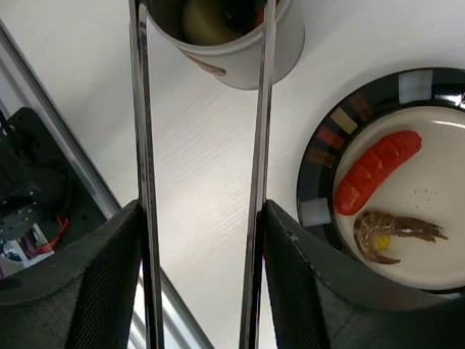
Q: Which side edge of the image, left or right, would the red sausage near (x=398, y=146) reach first if pushed sideways along the shortest route out?
A: right
Q: In normalised coordinates running from -1 at the right edge to +1 at the left edge, is the red sausage's horizontal coordinate negative or positive?
A: negative
